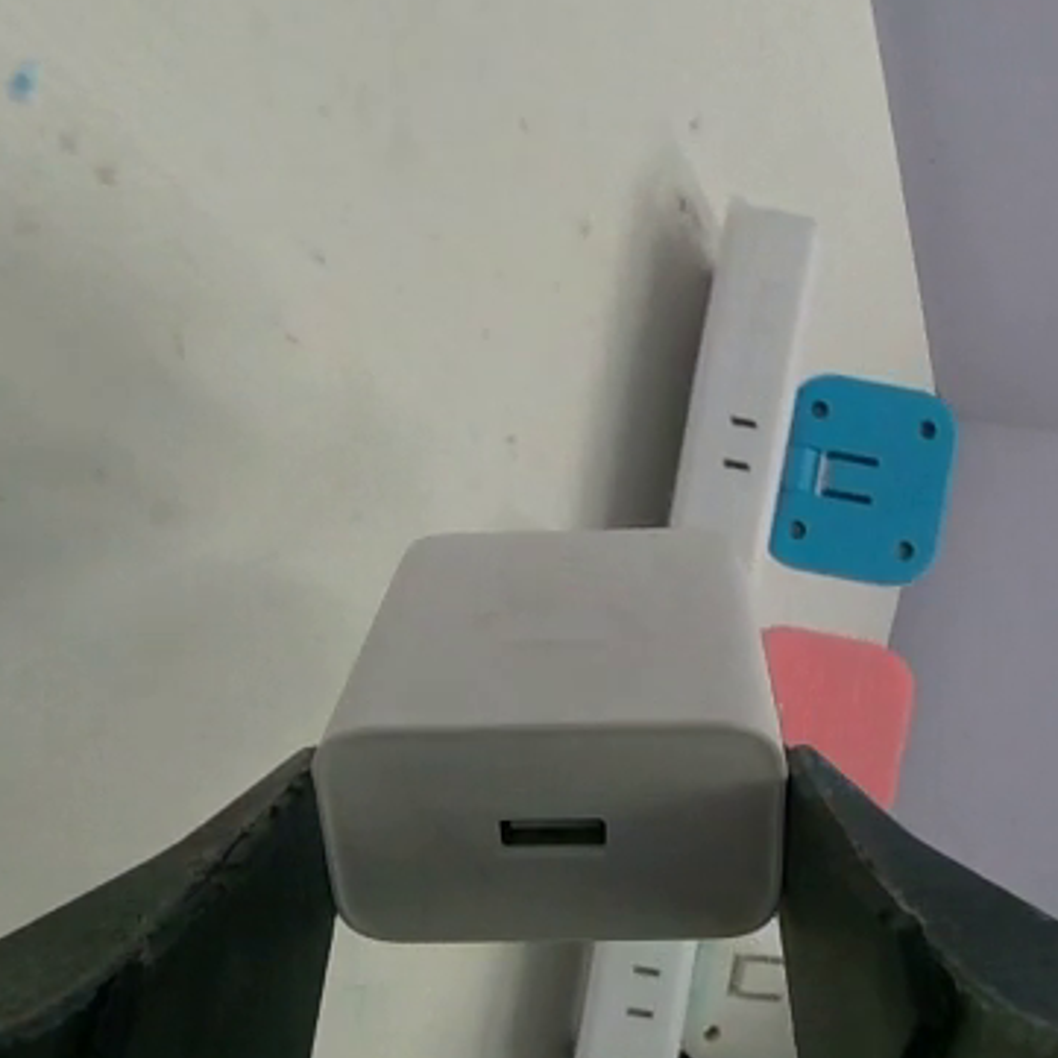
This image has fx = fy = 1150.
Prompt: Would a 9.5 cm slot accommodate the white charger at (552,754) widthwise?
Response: yes

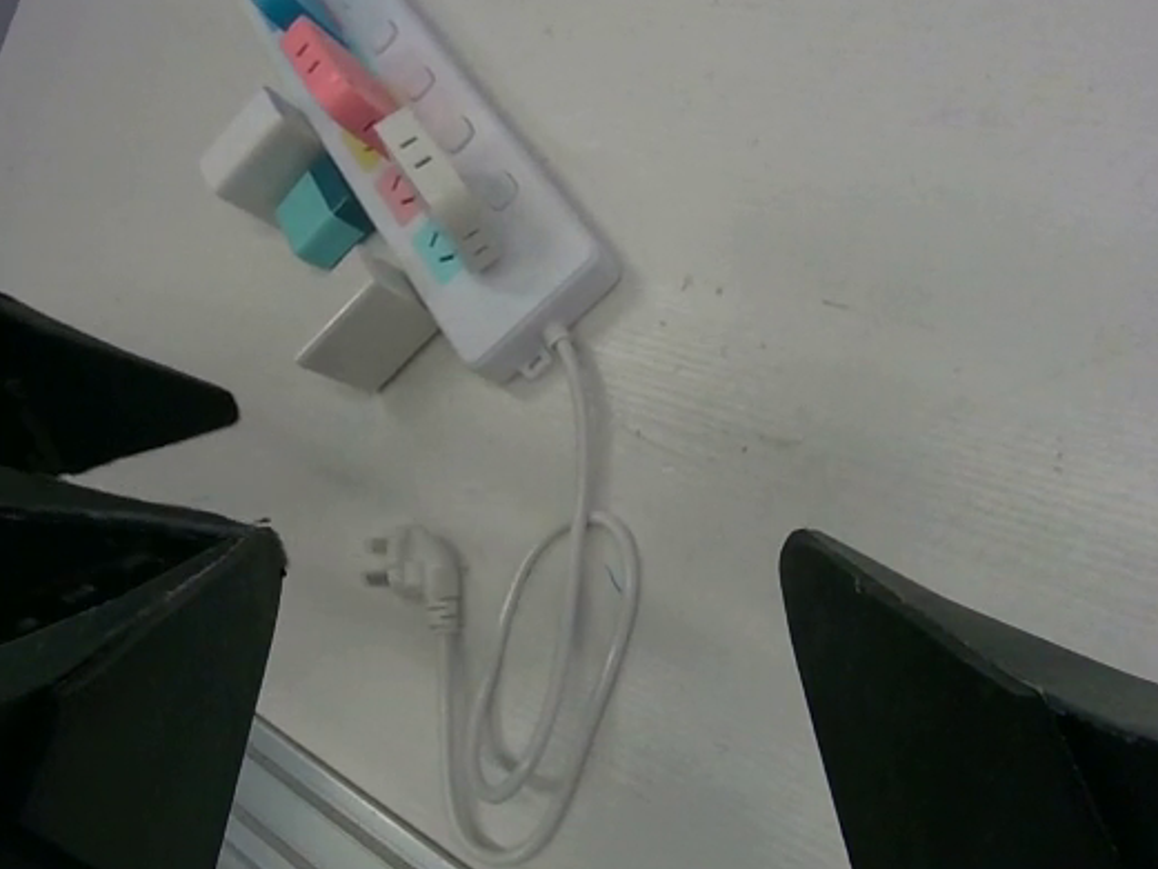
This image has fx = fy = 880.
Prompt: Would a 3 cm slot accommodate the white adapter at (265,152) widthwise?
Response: no

